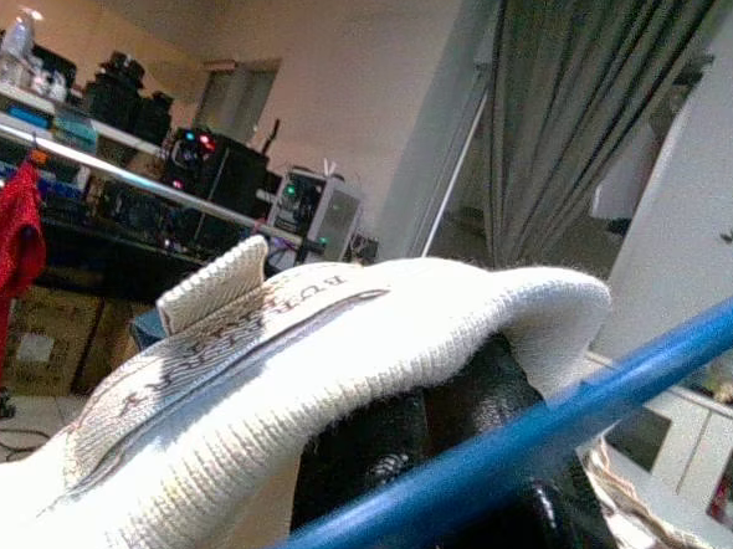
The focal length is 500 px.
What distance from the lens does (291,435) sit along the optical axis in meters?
0.06

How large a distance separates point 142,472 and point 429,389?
0.132 ft

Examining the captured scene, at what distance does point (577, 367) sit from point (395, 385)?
0.04 metres

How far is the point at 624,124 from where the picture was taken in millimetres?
1467

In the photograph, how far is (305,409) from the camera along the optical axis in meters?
0.06

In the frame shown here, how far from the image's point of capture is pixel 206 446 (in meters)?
0.06

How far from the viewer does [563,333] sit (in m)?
0.08

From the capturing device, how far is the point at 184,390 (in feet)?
0.24

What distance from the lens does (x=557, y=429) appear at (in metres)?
0.06

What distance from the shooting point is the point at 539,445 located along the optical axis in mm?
62

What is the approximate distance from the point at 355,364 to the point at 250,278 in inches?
1.19

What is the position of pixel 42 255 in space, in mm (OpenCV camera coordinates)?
(-521, -31, 802)

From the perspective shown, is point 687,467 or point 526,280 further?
point 687,467

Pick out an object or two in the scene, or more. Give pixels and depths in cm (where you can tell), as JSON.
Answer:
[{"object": "shirt collar", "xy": [288, 340], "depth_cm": 7.2}, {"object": "blue bar", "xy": [560, 412]}]

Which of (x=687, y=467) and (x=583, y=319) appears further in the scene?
(x=687, y=467)

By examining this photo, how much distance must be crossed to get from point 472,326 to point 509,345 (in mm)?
15

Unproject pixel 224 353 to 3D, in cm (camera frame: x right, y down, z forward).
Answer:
(-2.2, 1.2, 7.6)
